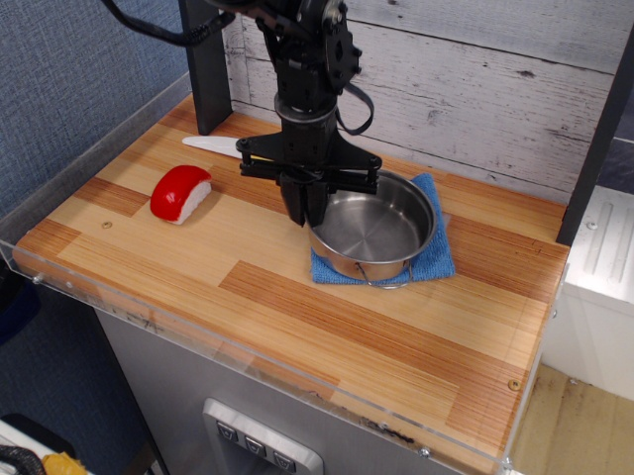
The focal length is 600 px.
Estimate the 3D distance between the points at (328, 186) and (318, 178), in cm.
0.9
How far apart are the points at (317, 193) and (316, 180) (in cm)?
0.9
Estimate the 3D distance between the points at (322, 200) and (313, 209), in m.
0.014
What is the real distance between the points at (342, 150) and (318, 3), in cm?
12.8
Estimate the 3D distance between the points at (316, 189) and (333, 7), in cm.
13.7
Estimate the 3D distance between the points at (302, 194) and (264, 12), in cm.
19.1
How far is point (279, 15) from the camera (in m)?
0.292
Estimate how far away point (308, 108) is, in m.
0.372
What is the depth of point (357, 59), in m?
0.375
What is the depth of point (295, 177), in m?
0.429
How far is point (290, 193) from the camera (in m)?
0.434
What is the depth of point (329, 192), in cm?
42.6
